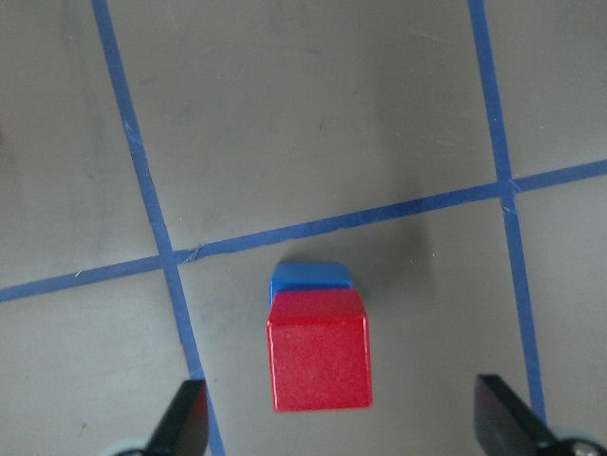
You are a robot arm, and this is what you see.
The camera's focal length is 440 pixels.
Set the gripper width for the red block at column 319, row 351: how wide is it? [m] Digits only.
0.049
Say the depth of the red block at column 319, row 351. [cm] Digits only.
21.5
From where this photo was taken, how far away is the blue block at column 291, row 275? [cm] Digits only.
27.3
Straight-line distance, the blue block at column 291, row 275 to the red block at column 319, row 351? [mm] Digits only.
67
